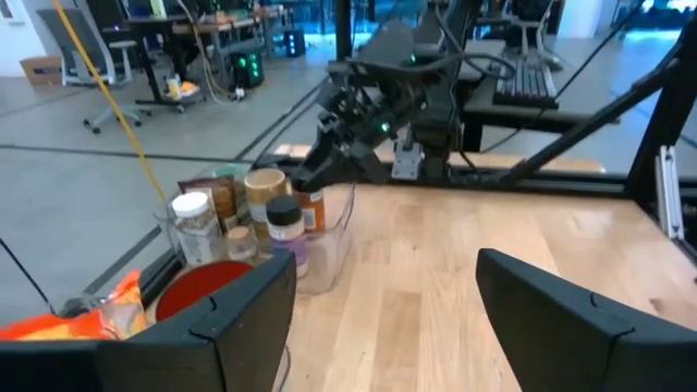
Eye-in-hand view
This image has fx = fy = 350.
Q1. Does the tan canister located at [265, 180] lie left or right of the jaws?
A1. Left.

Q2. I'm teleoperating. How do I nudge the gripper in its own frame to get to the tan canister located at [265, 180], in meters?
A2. 0.134 meters to the left; 0.090 meters down; 0.384 meters forward.

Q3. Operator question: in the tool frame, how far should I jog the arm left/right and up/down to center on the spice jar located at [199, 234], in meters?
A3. 0.213 meters to the left; 0.148 meters down.

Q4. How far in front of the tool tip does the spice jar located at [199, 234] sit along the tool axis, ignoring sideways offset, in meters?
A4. 0.328 meters.

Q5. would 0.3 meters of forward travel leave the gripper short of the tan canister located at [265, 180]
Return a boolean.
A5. True

